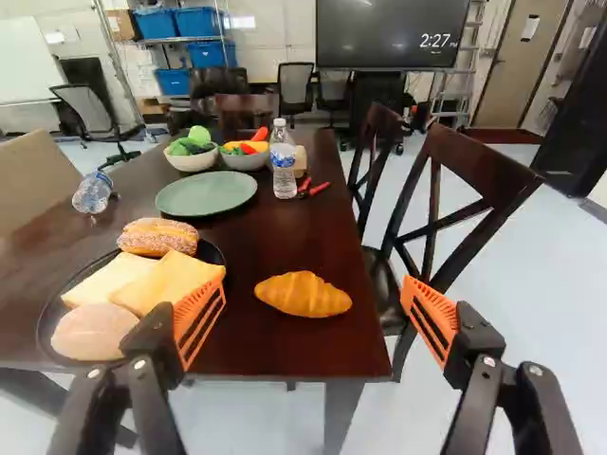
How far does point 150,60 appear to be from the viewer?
2.979 meters

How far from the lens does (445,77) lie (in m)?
3.376

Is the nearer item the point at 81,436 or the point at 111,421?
the point at 81,436

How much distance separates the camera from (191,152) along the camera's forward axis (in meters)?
0.710

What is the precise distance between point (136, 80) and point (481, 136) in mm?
5132

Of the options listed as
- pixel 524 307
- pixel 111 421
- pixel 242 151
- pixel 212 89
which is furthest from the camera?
pixel 212 89

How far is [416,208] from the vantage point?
1.898m

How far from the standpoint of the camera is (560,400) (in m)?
0.086

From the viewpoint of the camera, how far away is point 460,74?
11.180 feet

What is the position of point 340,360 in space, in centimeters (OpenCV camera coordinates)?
(3.5, 15.3, 27.7)

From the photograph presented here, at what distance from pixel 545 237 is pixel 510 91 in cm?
333.6

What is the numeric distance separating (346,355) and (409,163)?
9.377ft

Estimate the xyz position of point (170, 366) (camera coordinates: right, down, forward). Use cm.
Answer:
(-7.3, 6.7, 11.5)

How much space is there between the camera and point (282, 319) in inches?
12.68

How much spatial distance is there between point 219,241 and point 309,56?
3.486 meters

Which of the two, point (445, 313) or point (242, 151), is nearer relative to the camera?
point (445, 313)

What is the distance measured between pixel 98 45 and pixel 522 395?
208.65 inches

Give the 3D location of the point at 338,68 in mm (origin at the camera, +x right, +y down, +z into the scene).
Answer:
(295, -1936, 2621)

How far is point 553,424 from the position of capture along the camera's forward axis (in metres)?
0.079

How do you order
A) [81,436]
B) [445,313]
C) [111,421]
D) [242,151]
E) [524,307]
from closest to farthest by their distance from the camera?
[81,436]
[111,421]
[445,313]
[242,151]
[524,307]

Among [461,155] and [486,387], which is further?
[461,155]

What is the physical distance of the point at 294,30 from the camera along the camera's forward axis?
2845mm

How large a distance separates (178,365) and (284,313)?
0.215m
